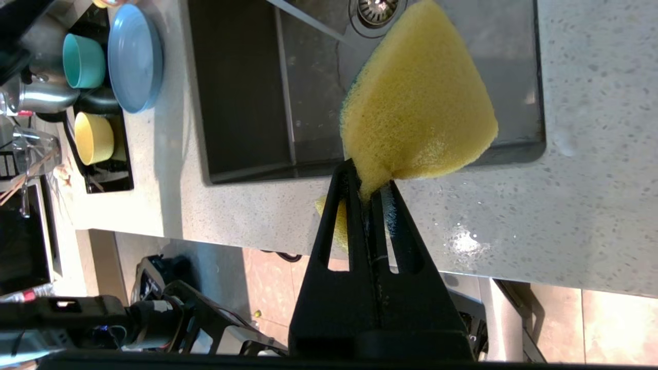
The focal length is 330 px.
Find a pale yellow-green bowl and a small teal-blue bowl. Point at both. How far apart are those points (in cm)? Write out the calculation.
Pale yellow-green bowl: pixel (94, 135), depth ≈ 75.9 cm
Small teal-blue bowl: pixel (83, 54), depth ≈ 70.6 cm
Gap in the image plane ≈ 16.7 cm
Depth gap = 75.9 - 70.6 = 5.3 cm
Distance = √(gap in the image plane² + depth gap²) = √(16.7² + 5.3²) = 17.5 cm
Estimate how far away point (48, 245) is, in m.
1.274
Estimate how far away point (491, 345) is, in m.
0.964
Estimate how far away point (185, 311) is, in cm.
67.8
